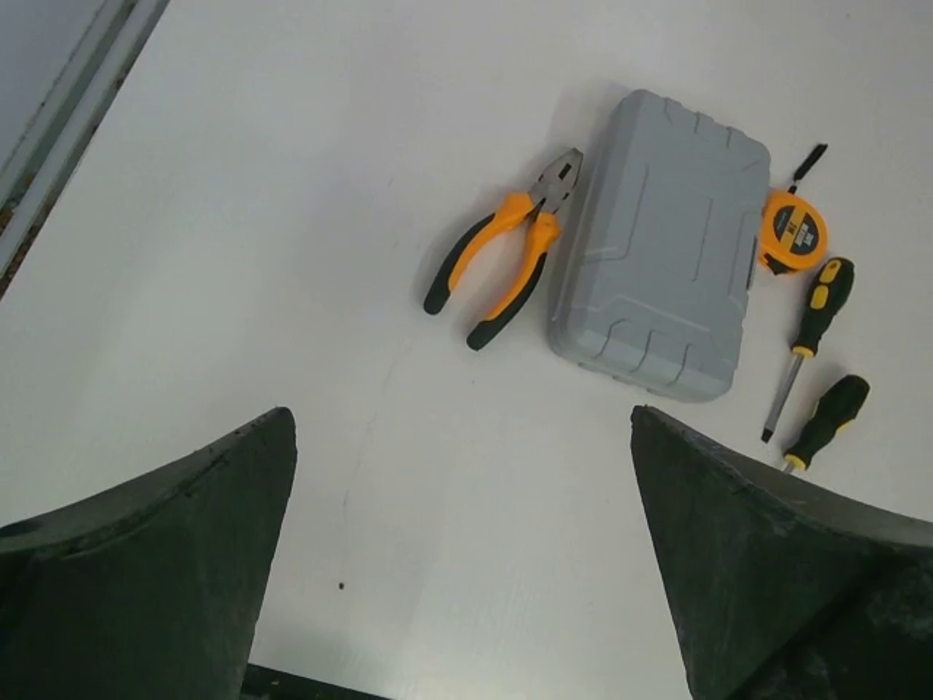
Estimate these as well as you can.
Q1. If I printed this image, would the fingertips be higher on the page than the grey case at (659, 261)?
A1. no

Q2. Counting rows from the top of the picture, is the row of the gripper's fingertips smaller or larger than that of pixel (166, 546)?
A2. smaller

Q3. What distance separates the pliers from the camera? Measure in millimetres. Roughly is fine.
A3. 387

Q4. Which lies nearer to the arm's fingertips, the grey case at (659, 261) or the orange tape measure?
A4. grey case

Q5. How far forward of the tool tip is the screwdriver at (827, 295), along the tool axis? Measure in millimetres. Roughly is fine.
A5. 216

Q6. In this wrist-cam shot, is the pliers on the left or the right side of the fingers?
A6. right

